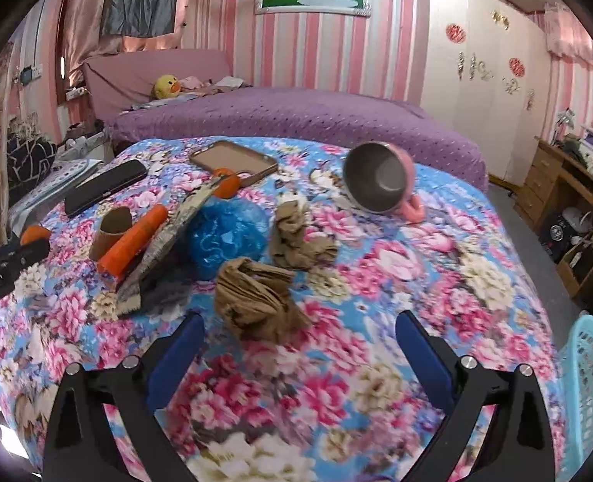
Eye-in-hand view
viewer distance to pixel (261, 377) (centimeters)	11.7
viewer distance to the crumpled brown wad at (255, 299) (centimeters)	11.8
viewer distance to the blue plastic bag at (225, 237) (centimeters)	14.2
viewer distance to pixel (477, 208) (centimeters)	26.3
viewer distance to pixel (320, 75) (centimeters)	223.5
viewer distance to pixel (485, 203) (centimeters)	28.3
